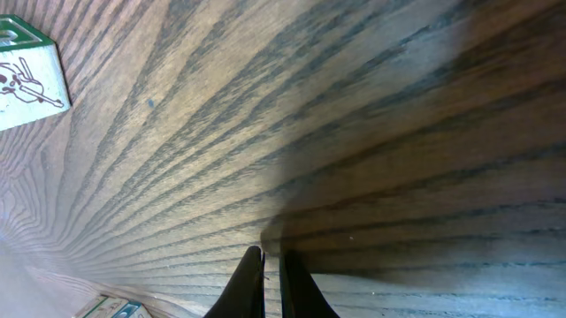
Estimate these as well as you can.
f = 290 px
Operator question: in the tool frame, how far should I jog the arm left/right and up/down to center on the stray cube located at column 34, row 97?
left by 98 millimeters and up by 46 millimeters
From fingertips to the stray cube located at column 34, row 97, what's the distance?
115 millimeters
